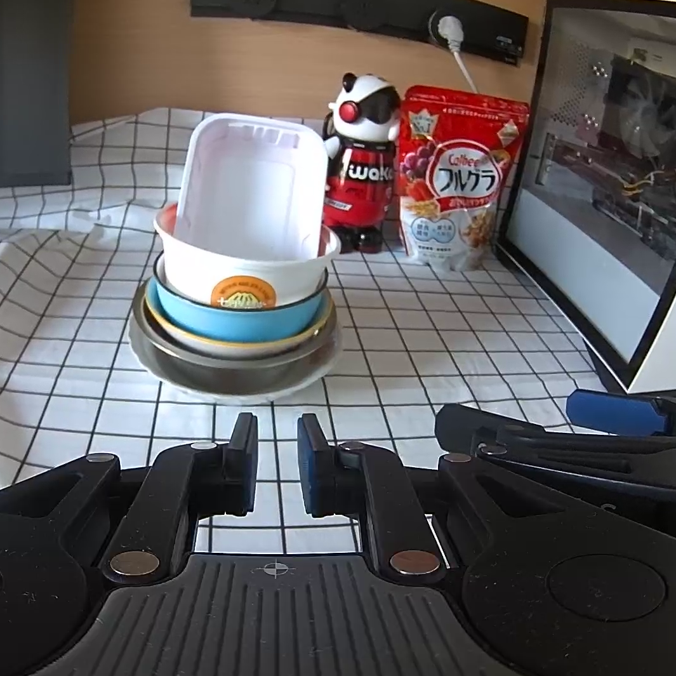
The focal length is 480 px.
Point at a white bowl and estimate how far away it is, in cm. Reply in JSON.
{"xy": [207, 277], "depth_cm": 33.0}
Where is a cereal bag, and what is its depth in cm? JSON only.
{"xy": [461, 141], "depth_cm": 58.2}
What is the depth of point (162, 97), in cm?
62.8
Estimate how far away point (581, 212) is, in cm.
50.6
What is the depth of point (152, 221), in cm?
62.3
